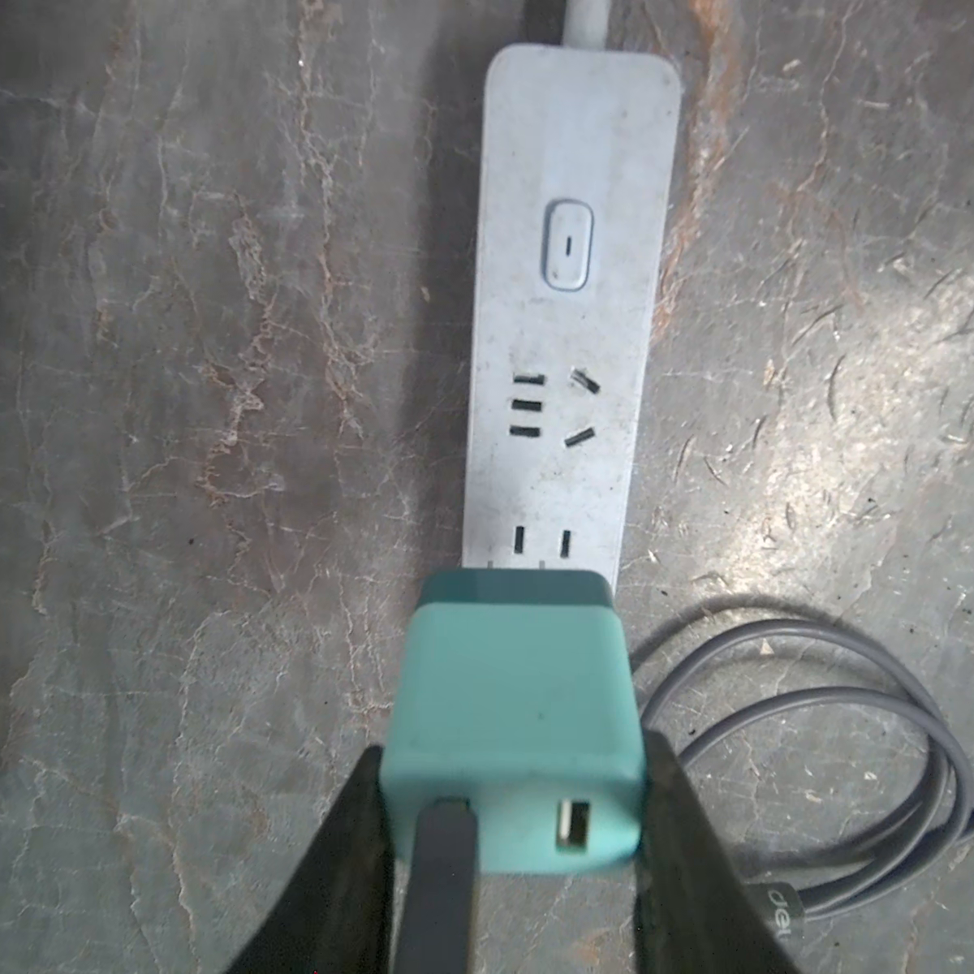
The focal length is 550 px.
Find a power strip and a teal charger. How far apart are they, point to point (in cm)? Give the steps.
Power strip: pixel (577, 109), depth ~ 12.1 cm
Teal charger: pixel (518, 739), depth ~ 8.0 cm
Gap across the image ~ 11.3 cm
Depth gap = 12.1 - 8.0 = 4.1 cm
Total distance = sqrt(gap across the image**2 + depth gap**2) = sqrt(11.3**2 + 4.1**2) = 12.0 cm
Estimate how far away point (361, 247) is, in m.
0.156
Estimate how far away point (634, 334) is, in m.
0.134
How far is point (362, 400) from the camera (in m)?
0.169
